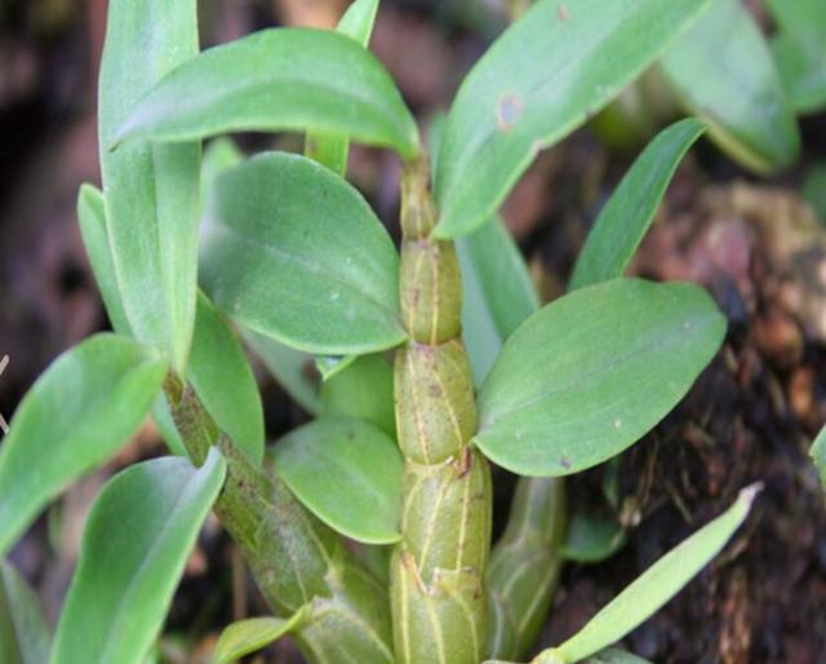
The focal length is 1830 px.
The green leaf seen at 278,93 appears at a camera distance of 27.4 cm.
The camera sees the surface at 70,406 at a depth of 27.1 cm.
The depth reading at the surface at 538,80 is 28.3 cm.
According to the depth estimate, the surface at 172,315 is 30.7 cm from the camera.
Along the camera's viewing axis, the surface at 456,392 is 31.3 cm out.
